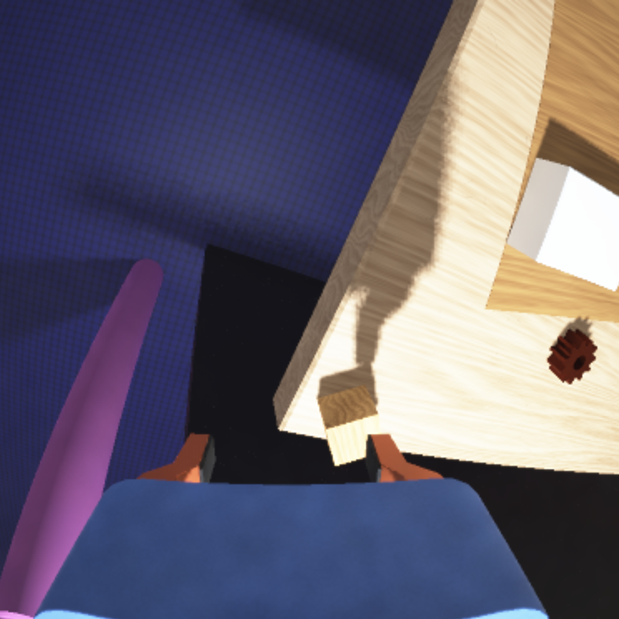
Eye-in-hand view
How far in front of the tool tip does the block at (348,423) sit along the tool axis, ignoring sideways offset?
14 millimetres
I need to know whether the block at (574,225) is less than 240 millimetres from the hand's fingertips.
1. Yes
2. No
1
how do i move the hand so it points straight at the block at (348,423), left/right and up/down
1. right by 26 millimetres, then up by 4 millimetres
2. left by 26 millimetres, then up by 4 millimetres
1
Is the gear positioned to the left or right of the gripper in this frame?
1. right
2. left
1
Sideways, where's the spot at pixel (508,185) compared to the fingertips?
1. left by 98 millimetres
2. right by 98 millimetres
2
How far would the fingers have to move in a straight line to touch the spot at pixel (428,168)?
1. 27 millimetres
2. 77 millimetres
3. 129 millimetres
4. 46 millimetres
3
